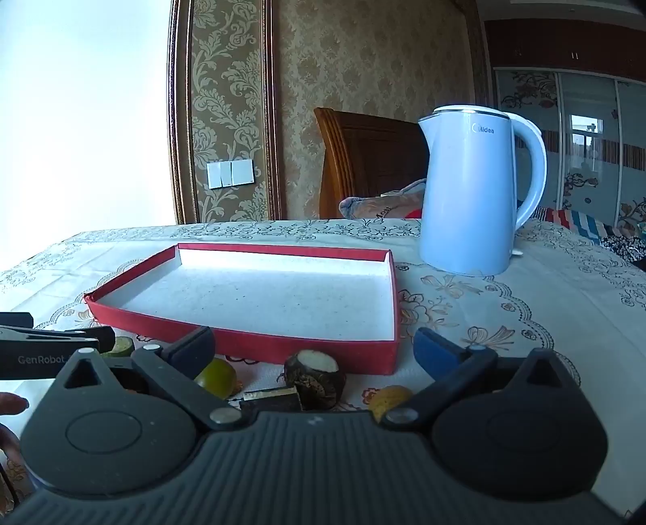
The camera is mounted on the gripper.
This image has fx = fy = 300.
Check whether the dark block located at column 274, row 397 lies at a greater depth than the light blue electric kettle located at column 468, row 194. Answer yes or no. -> No.
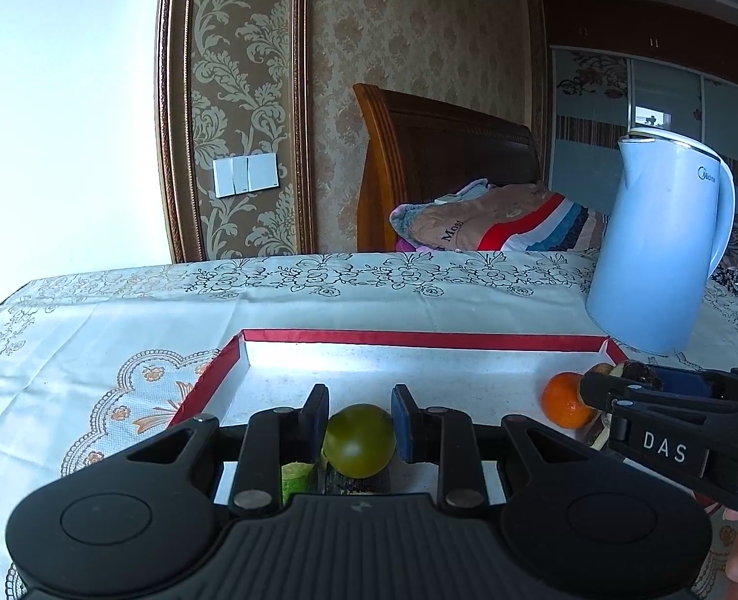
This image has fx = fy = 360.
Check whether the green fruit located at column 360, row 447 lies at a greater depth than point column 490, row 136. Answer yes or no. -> No.
